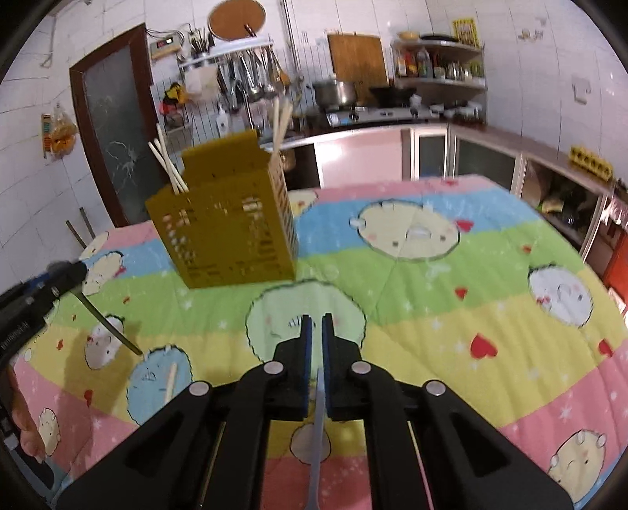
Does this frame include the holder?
yes
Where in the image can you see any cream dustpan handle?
I don't see the cream dustpan handle anywhere in the frame.
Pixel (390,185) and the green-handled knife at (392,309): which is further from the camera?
I don't see a green-handled knife.
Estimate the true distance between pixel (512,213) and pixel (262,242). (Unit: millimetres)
Around 368 millimeters, point to point.
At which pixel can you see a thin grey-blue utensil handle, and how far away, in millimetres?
(319,424), 141 millimeters
